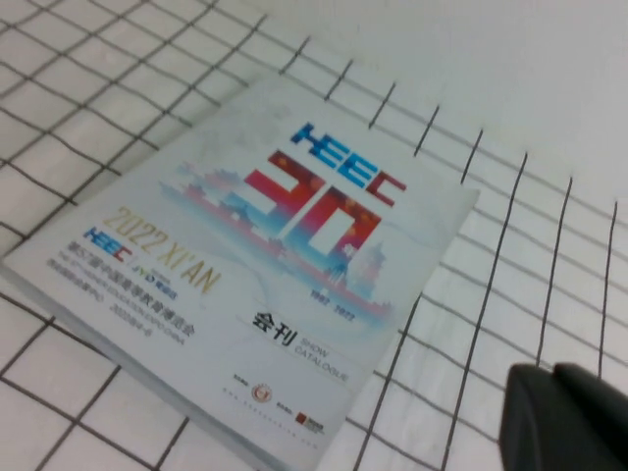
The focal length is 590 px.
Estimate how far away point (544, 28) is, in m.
0.506
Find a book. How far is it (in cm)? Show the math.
Position in the image: (266, 266)
Endpoints: (123, 176), (390, 345)
Apparent span = √((390 − 123)² + (345 − 176)²) = 316 px
True span ≈ 21.4 cm
Distance from the camera = focal length × true span ÷ apparent span = 590 × 21.4 ÷ 316 = 40.0 cm
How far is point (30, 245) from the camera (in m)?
0.357
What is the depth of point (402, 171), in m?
0.511
